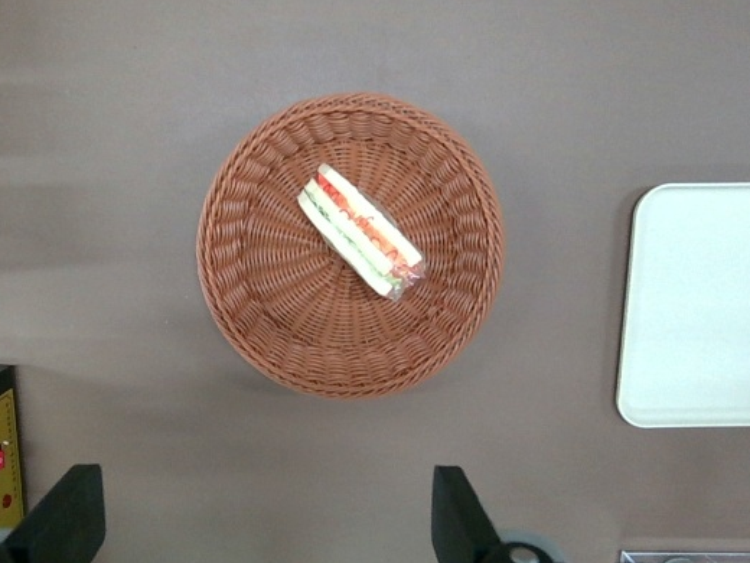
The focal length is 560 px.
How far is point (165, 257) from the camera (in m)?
0.592
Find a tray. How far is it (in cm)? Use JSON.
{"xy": [695, 348], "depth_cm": 60.4}
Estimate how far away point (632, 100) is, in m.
0.559
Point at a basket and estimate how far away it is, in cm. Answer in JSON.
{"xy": [289, 302], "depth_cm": 58.8}
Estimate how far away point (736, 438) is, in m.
0.624
